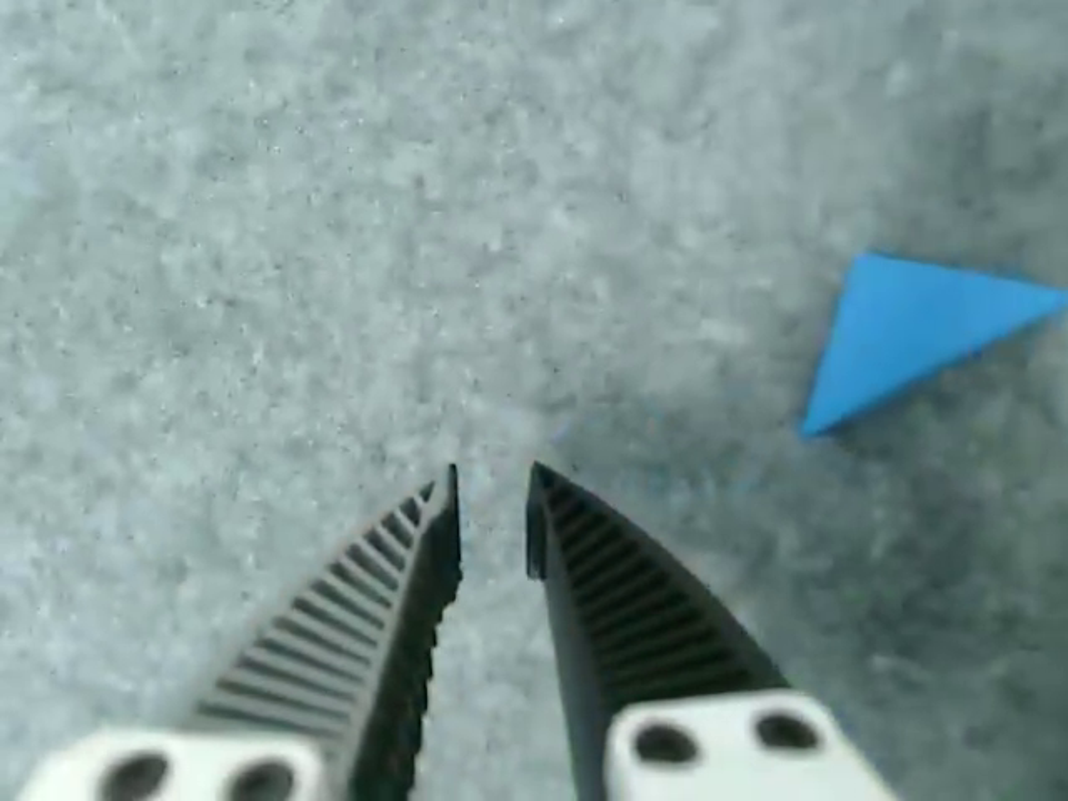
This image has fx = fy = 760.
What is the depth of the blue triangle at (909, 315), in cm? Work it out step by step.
Real size ~ 2.1 cm
Edges: (878, 254), (937, 368)
Size in the image = sqrt((937 - 878)**2 + (368 - 254)**2) = 128 px
Depth = focal length * real size / size in the image = 760 * 2.1 / 128 = 12.5 cm
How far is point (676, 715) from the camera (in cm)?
7.4
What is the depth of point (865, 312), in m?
0.128
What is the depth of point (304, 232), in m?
0.157
